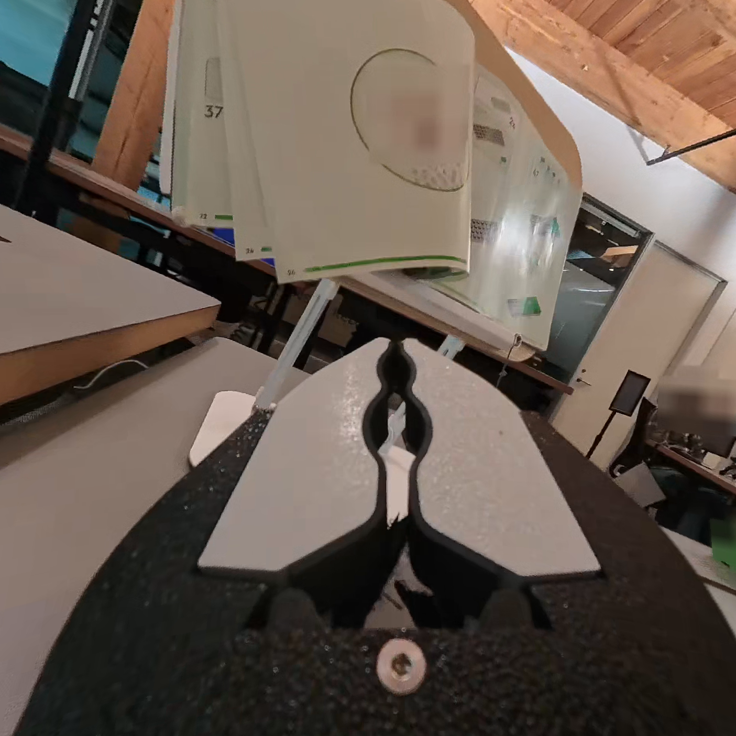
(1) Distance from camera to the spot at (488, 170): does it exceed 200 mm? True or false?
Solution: true
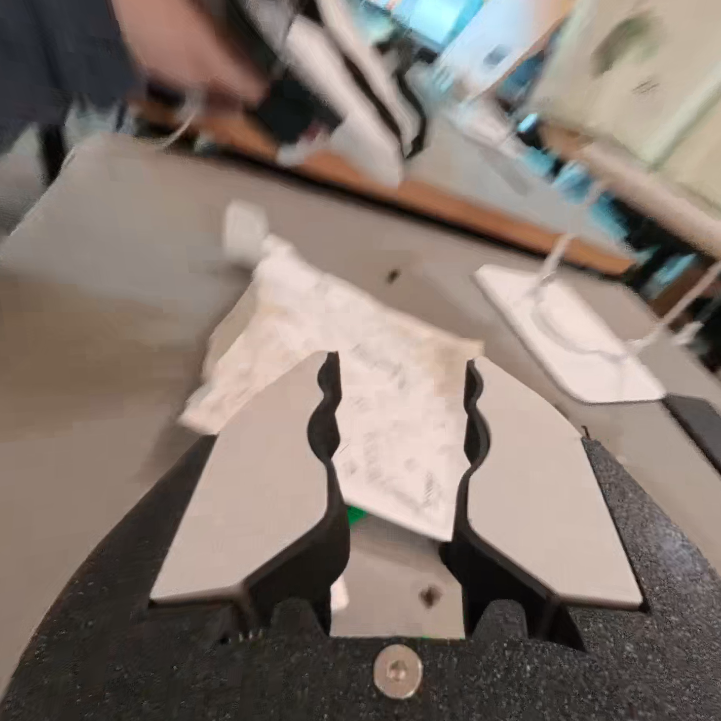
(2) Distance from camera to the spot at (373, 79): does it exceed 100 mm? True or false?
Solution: true
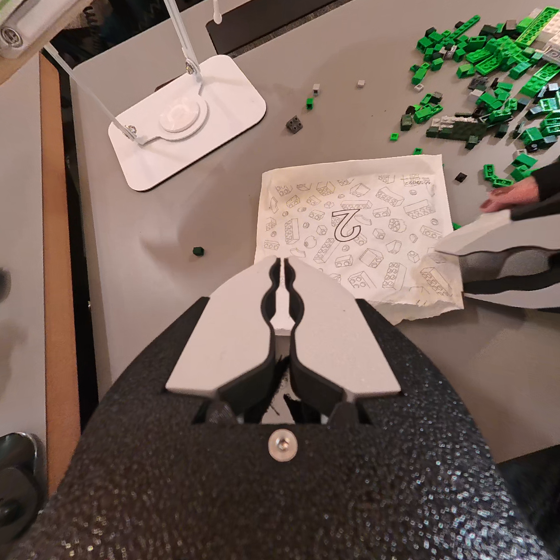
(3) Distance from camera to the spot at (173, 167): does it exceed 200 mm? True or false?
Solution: true
